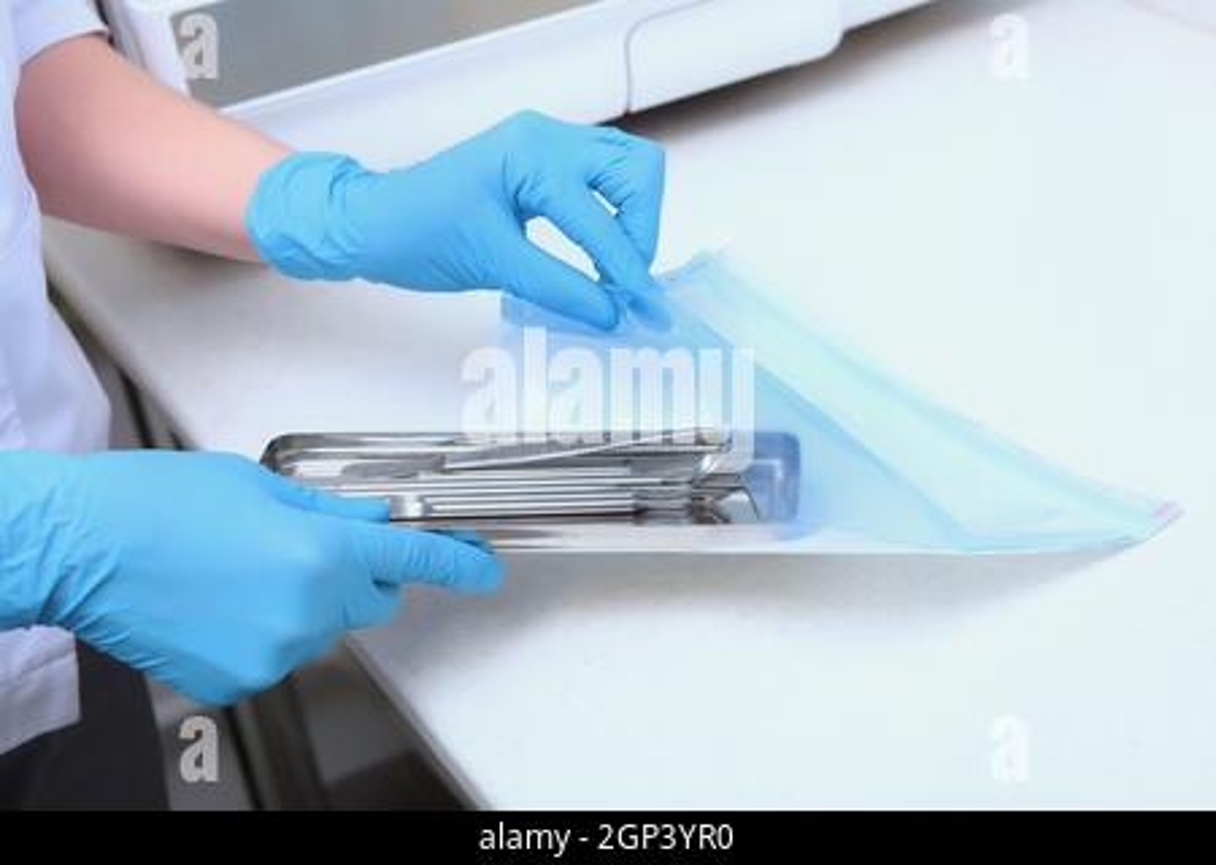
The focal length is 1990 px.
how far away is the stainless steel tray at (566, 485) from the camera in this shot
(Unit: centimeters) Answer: Approx. 73.9cm
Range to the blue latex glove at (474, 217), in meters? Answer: Approx. 0.793m
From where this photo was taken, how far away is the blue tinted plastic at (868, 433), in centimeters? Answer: Approx. 74.2cm
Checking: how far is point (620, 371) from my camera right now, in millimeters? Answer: Approx. 781mm
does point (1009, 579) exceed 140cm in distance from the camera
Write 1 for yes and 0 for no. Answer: 0
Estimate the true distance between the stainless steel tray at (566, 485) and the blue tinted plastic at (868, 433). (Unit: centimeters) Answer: Approx. 11.4cm
